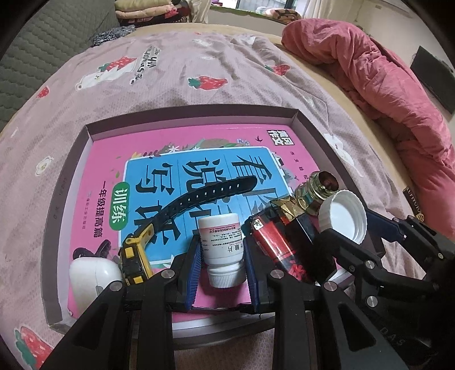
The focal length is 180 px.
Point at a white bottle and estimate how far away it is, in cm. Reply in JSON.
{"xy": [221, 240], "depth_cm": 10.0}
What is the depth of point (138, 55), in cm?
32.0
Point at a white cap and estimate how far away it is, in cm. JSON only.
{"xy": [341, 212], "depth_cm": 12.8}
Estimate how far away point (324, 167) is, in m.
0.193
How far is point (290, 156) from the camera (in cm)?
20.4
